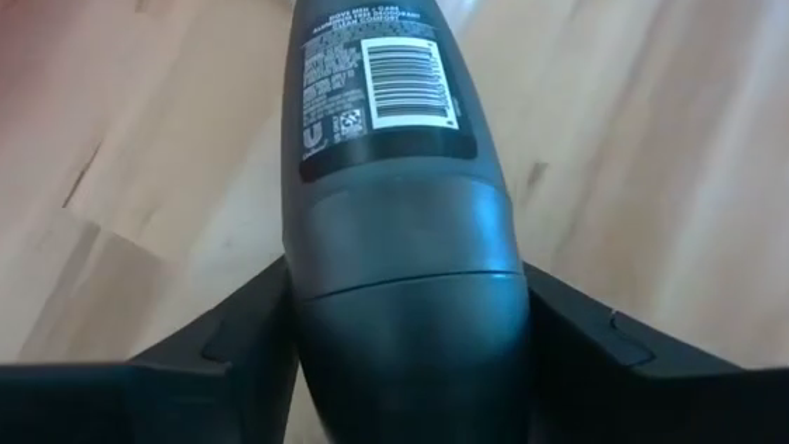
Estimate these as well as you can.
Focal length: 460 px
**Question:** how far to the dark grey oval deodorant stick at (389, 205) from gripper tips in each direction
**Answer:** Left: 0.5 cm; up: 2.7 cm; back: 2.4 cm.

